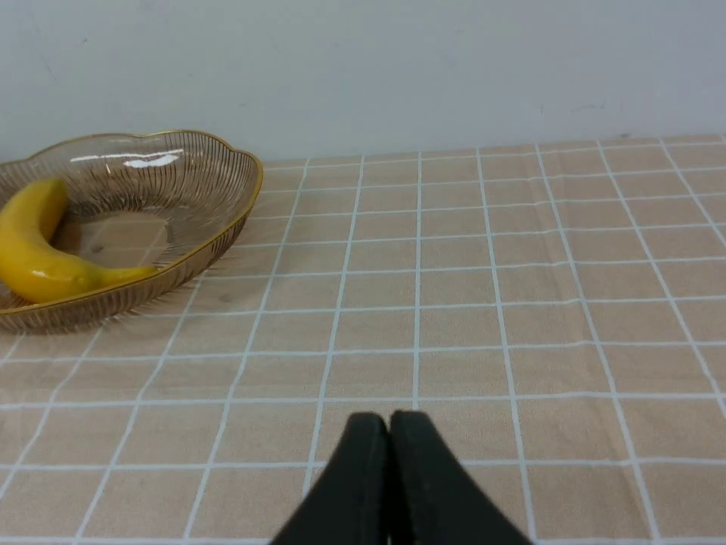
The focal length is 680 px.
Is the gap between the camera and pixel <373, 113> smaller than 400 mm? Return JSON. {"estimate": false}
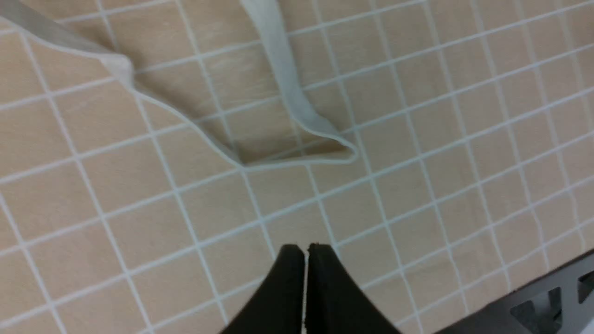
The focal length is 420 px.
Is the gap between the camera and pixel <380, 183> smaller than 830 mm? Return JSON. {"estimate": true}
